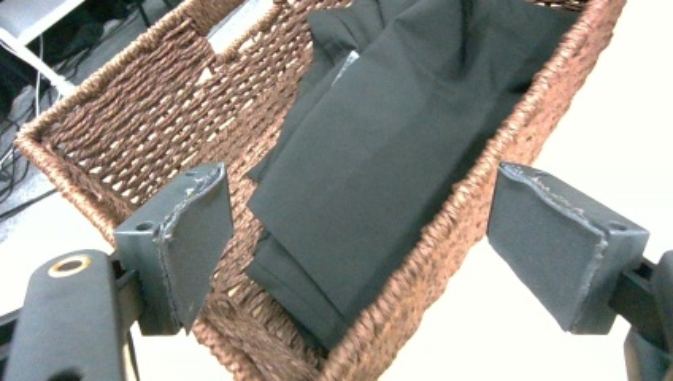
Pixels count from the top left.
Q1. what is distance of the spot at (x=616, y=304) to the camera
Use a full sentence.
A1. The z-distance from the camera to the spot at (x=616, y=304) is 7.1 centimeters.

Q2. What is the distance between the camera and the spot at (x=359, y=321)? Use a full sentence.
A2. The z-distance from the camera to the spot at (x=359, y=321) is 12.7 centimeters.

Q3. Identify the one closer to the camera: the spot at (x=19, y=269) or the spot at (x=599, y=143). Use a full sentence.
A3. From the camera's viewpoint, the closer of the spot at (x=19, y=269) and the spot at (x=599, y=143) is the spot at (x=599, y=143).

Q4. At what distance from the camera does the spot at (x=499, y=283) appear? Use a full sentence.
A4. From the lens, the spot at (x=499, y=283) is about 23.3 centimeters away.

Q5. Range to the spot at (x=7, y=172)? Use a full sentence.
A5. Seen from the camera, the spot at (x=7, y=172) lies at a depth of 141.9 centimeters.

